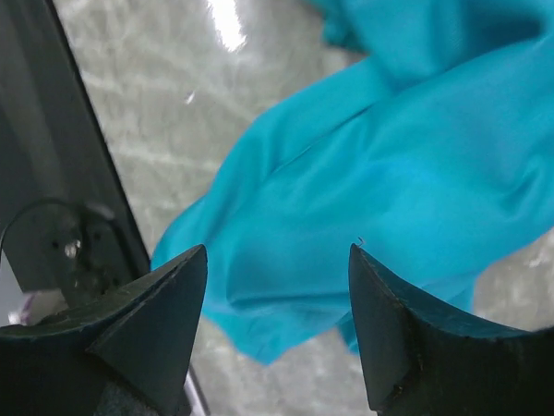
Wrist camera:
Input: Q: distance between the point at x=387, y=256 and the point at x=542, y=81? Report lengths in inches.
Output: ~4.1in
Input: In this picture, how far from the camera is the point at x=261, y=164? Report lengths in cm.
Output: ~21.0cm
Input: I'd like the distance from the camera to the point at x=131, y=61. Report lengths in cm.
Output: ~25.0cm
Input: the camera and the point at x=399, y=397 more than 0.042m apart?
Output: yes
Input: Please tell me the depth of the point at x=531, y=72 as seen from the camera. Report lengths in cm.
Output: ~15.2cm
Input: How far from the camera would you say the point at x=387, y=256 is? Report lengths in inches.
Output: ~7.2in
